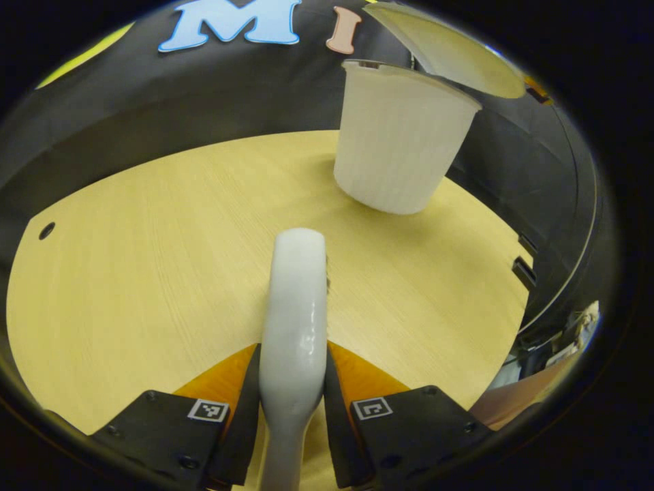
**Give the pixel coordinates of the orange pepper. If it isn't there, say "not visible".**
not visible

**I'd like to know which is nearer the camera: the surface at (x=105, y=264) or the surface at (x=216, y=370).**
the surface at (x=216, y=370)

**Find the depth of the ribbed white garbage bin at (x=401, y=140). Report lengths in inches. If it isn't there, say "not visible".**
approximately 9.7 inches

